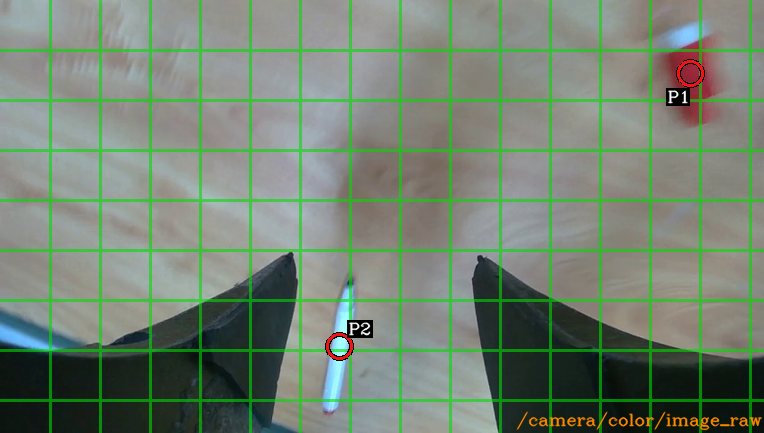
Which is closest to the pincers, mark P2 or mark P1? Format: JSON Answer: {"estimate": "mark P2"}
